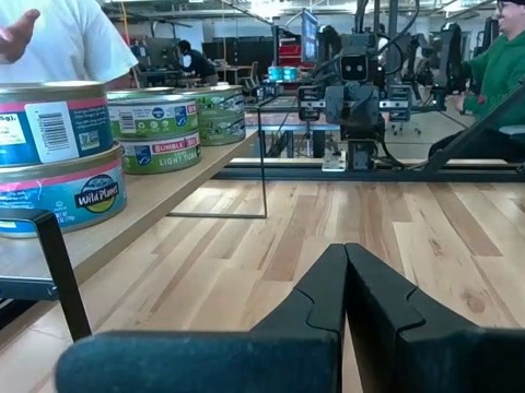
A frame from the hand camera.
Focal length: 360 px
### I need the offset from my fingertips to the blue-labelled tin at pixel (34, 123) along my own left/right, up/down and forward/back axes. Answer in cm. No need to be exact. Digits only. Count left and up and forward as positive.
(16, 3, 9)

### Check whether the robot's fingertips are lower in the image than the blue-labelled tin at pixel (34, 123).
yes

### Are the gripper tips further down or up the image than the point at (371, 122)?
down

